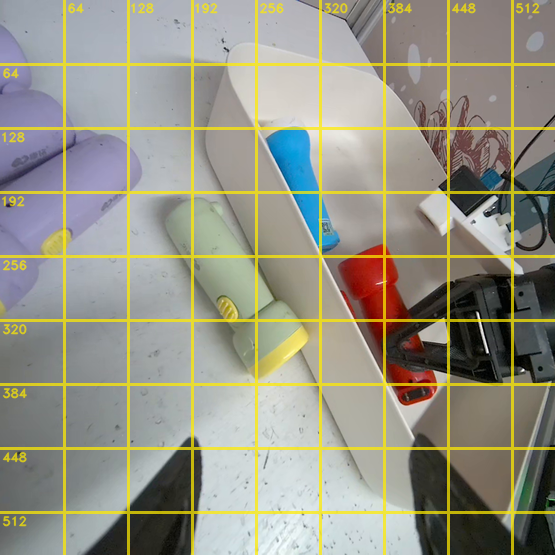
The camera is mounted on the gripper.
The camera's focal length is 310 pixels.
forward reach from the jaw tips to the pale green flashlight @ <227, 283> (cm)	11.4
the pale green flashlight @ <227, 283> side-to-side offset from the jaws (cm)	left: 5.0
